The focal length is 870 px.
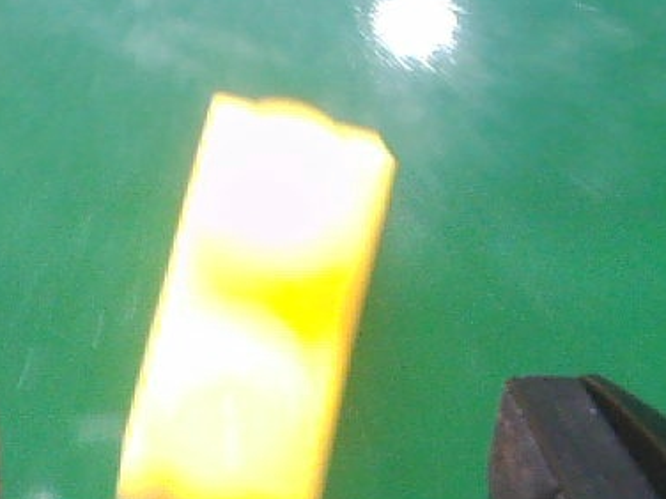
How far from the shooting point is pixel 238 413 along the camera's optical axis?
15.6 cm

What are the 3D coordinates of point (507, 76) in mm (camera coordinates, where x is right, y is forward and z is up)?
(38, 197, 38)

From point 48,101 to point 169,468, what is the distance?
0.288ft

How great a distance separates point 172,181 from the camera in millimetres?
192

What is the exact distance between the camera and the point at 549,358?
0.635ft

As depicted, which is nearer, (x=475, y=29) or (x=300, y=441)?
(x=300, y=441)

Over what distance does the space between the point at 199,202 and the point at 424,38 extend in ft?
0.232

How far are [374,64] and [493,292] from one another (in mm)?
57

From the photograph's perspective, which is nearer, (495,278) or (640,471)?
(640,471)

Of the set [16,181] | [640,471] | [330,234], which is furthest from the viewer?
[16,181]

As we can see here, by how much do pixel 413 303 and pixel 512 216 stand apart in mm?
29

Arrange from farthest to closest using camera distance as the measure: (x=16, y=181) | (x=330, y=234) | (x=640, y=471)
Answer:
1. (x=16, y=181)
2. (x=330, y=234)
3. (x=640, y=471)

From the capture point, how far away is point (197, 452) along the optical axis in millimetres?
157

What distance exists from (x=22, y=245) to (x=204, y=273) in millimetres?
58

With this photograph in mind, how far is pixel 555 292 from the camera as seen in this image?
195 mm

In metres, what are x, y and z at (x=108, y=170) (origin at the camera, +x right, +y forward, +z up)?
(-0.050, 0.192, 0.018)

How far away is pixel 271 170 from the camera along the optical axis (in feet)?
0.517

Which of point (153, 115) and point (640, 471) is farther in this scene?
point (153, 115)

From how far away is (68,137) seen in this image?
7.59 inches

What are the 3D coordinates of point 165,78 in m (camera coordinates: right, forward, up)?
(-0.038, 0.194, 0.039)

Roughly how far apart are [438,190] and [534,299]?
0.102 ft

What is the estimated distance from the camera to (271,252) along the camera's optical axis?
0.506 feet

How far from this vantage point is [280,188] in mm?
157
